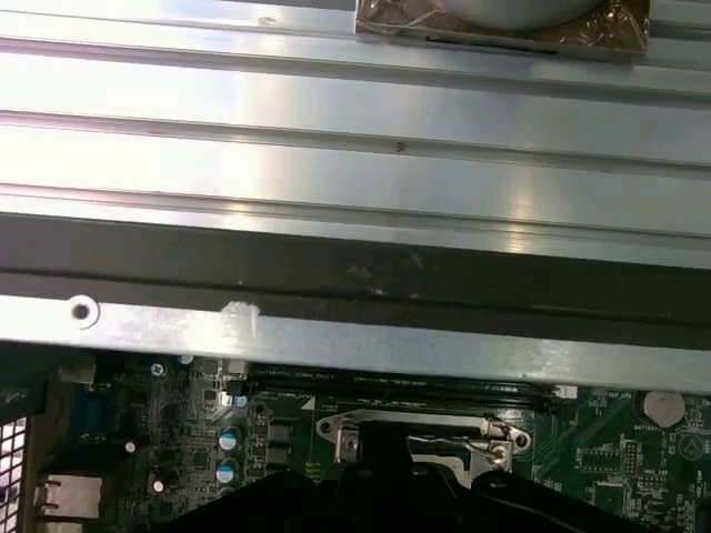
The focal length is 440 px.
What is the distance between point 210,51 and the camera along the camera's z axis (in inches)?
9.46

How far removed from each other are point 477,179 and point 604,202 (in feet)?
0.239

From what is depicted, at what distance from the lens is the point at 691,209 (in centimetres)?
24.4

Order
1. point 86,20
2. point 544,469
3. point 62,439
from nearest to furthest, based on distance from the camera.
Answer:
point 62,439
point 544,469
point 86,20

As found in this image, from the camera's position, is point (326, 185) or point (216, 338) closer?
point (216, 338)

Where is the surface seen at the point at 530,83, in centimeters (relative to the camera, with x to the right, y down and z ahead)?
(9.9, -10.5, 24.4)

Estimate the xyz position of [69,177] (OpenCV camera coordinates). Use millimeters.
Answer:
(-155, -52, 238)

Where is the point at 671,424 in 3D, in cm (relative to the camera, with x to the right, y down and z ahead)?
(15.2, 7.3, 20.8)

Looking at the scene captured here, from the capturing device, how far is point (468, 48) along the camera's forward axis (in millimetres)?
243

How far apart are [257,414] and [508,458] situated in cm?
12.0

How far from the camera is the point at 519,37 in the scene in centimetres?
23.4

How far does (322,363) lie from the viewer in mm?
64

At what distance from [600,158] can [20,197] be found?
32.0 cm

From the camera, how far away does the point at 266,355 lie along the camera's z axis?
6.4cm

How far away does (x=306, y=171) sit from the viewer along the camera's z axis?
0.243 metres

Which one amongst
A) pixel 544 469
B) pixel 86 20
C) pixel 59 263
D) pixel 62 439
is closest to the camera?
pixel 59 263

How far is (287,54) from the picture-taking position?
241mm

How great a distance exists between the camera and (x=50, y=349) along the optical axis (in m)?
0.143

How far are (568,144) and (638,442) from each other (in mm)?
158

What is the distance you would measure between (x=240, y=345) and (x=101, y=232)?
0.026 meters

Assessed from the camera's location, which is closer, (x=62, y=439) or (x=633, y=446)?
(x=62, y=439)

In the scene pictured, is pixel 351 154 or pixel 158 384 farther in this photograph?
pixel 351 154

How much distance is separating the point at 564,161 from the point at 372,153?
4.22 inches
